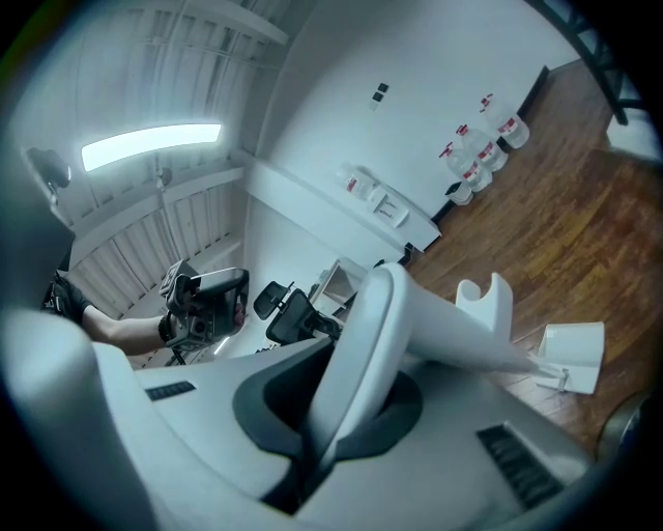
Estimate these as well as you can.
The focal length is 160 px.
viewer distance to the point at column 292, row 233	2.6 m
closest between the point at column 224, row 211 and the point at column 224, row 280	the point at column 224, row 280
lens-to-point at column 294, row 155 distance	1.8 m
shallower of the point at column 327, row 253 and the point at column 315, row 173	the point at column 315, row 173
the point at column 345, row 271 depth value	2.7 m
